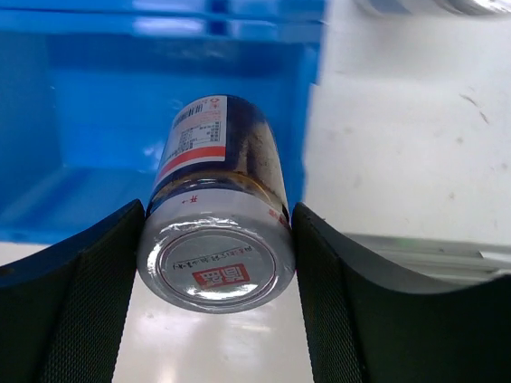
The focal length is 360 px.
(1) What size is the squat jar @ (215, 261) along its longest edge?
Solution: About 9.9 cm.
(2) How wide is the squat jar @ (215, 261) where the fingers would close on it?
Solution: I'd say 5.5 cm.
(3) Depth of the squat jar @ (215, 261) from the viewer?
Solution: Roughly 13.0 cm from the viewpoint.
